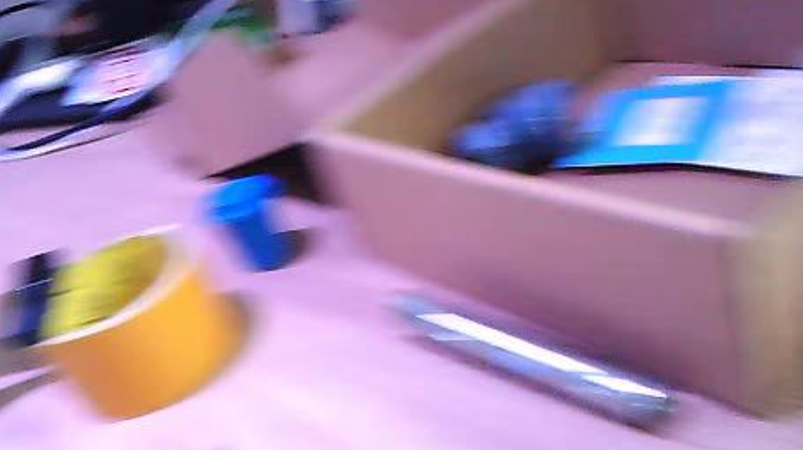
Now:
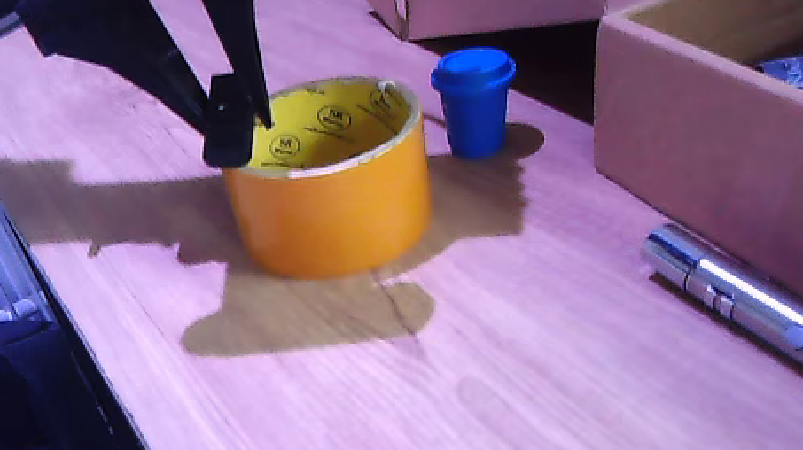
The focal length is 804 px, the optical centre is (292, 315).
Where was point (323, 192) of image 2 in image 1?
[128, 337]
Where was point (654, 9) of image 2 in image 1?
[360, 118]
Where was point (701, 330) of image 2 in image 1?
[450, 372]
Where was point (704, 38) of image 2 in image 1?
[416, 128]
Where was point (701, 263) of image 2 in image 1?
[437, 317]
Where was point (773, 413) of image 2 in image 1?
[513, 427]
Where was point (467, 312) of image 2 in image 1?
[272, 408]
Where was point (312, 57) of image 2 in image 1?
[131, 211]
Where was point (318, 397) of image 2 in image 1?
out of view
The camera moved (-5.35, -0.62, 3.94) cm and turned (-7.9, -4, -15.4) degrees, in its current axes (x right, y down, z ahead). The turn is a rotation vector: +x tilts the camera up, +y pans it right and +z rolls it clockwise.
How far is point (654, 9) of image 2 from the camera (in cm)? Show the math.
Same point in image 1: (360, 118)
Lens distortion: small
Without the rotation = (360, 118) rotated by (7.9, 4, 15.4) degrees = (489, 29)
Shift in x = 489 - 654 = -165 px
Pixels from centre = 489 - 292 = 197 px
Depth = (focal length * move right - pixels from centre * move ahead) / shift = (804 * (-5.35) - 197 * 3.94) / (-165) = (-4301.4 - 776.18) / (-165) = -5077.58 / (-165) = 30.8 cm
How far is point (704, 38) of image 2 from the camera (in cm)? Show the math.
Same point in image 1: (416, 128)
Lens distortion: small
Without the rotation = (416, 128) rotated by (7.9, 4, 15.4) degrees = (543, 54)
Shift in x = 543 - 704 = -161 px
Pixels from centre = 543 - 292 = 251 px
Depth = (focal length * move right - pixels from centre * move ahead) / shift = (804 * (-5.35) - 251 * 3.94) / (-161) = (-4301.4 - 988.94) / (-161) = -5290.34 / (-161) = 32.9 cm
